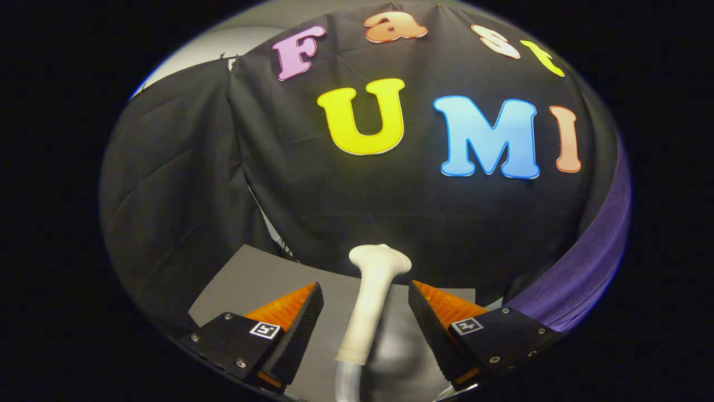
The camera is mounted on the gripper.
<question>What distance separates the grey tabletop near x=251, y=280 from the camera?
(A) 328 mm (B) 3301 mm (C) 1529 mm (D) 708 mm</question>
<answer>(A) 328 mm</answer>
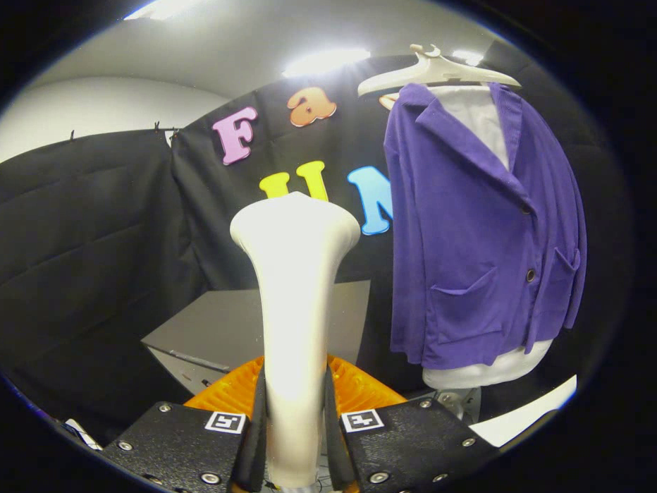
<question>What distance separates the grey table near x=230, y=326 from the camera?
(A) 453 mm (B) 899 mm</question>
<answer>(A) 453 mm</answer>
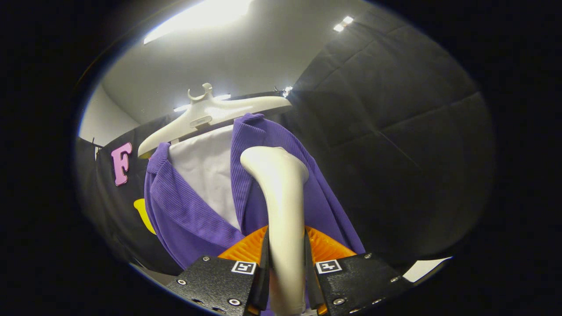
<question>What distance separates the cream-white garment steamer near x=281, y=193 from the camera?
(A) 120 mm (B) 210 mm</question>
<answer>(A) 120 mm</answer>
